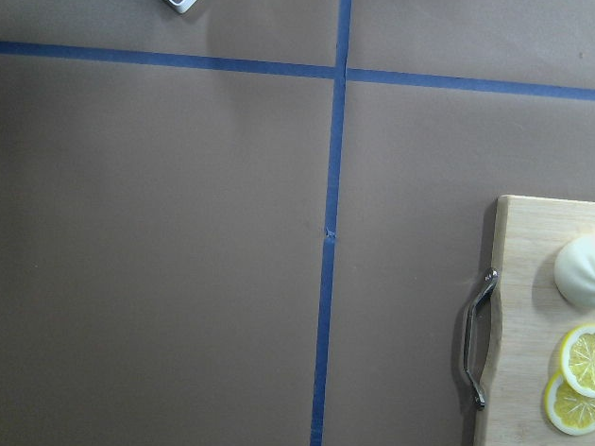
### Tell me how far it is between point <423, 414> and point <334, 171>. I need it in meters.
0.220 m or so.

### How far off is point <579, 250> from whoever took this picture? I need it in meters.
I'd estimate 0.340 m.

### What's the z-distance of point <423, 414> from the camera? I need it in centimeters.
37.4 cm or so.

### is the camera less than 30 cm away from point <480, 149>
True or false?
False.

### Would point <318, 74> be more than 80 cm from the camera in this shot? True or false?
False.

